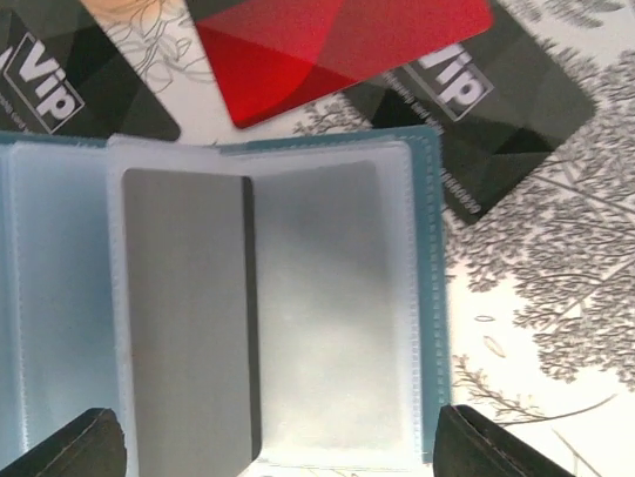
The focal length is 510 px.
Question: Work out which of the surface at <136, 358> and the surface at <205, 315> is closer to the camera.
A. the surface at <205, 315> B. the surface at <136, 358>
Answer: B

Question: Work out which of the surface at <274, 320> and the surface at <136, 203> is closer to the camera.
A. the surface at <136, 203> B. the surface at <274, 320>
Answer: A

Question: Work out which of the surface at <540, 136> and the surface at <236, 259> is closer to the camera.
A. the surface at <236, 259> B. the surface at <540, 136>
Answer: A

